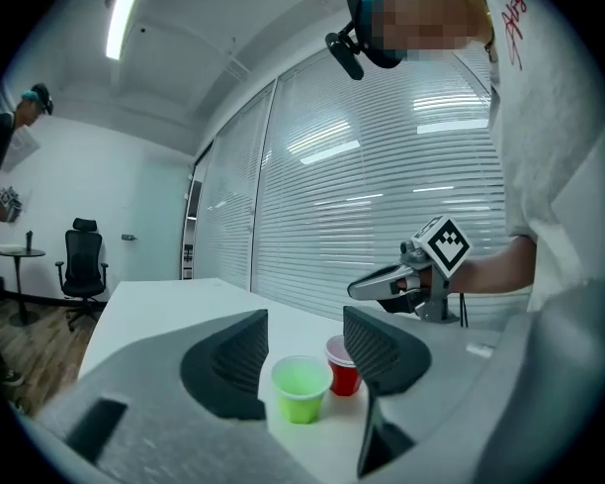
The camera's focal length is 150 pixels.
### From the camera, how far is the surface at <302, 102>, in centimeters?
68.0 cm

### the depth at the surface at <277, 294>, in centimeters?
63.9 cm

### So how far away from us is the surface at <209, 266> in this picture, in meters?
1.096 m

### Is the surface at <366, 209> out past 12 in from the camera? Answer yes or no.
yes

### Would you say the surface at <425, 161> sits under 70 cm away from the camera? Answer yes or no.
yes

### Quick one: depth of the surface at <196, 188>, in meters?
2.152 m

